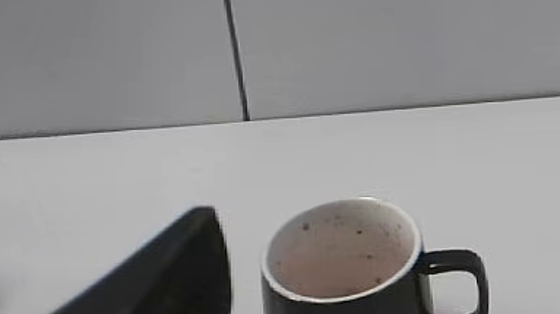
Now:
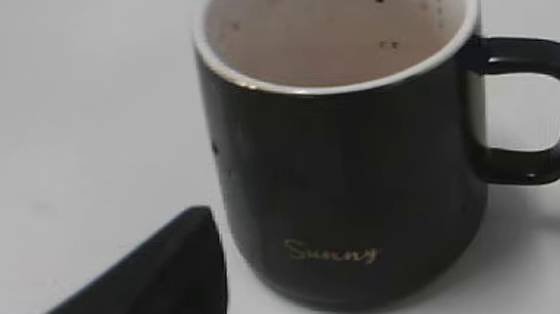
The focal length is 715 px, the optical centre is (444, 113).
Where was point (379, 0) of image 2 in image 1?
[359, 232]
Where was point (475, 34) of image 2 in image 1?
[422, 251]
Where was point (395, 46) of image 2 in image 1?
[370, 257]
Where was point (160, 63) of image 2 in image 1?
hidden
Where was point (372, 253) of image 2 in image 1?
out of view
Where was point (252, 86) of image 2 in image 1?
[305, 301]
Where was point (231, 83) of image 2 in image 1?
[292, 300]
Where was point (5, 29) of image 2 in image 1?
[78, 273]
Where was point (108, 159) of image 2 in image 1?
out of view
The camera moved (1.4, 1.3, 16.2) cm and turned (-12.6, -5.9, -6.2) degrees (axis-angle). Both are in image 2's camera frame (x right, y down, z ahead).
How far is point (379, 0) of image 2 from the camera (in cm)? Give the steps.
In image 1: (359, 232)
Lens distortion: small
Corrected for the turn = (359, 232) rotated by (12.6, 5.9, 6.2) degrees = (430, 68)
Shift in y = 68 - 0 = 68 px
Pixels from centre = 68 - 113 = -45 px
Depth = (focal length * move down - pixels from centre * move ahead) / shift = (715 * 1.3 - (-45) * 16.2) / 68 = (929.5 - (-729)) / 68 = 1658.5 / 68 = 24.4 cm
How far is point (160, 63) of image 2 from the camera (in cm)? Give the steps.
In image 1: hidden, so can't triangulate
Depth by eye ≈ 32.0 cm
